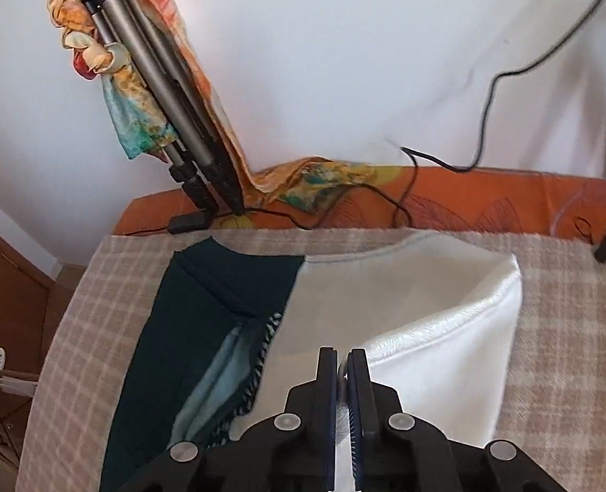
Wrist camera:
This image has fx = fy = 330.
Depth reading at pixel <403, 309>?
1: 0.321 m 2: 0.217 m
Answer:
2
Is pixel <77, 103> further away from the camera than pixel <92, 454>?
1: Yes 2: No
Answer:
1
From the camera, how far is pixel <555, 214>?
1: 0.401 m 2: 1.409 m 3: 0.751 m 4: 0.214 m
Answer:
4
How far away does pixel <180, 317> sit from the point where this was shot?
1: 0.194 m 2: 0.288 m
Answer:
2
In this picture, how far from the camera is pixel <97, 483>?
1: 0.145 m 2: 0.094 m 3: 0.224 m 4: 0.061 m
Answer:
3
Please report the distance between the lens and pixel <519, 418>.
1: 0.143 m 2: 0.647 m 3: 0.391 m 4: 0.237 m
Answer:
1
